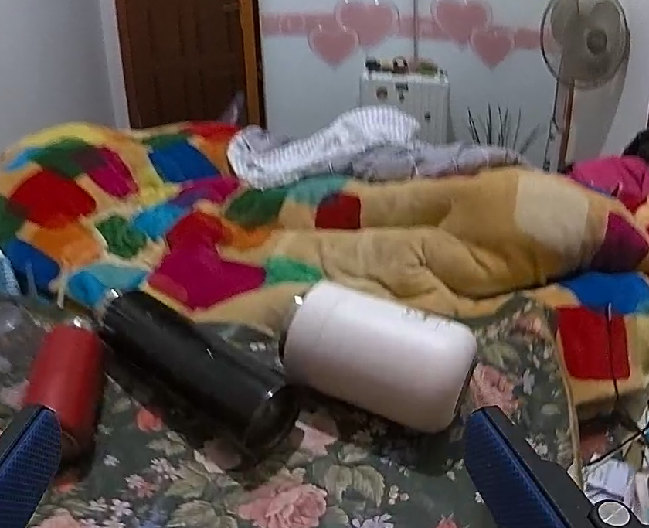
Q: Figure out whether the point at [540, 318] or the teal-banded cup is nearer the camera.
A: No teal-banded cup in view
Q: Point to the patchwork blanket, then give the depth in cm.
A: [273, 231], 80.4 centimeters
Q: Find the black bottle. Give the pixel, then the depth in cm.
A: [195, 362], 32.9 centimeters
